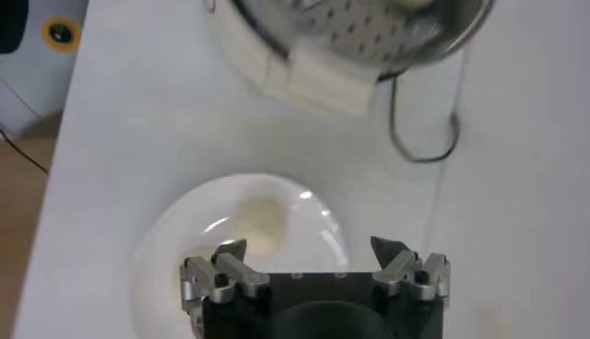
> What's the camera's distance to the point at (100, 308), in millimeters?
384mm
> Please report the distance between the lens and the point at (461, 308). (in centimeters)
49.9cm
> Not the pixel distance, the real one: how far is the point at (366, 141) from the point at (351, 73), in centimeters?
25.1cm
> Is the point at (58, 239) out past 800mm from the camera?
no
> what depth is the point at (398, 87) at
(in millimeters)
520mm
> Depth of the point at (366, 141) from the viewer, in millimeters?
505mm
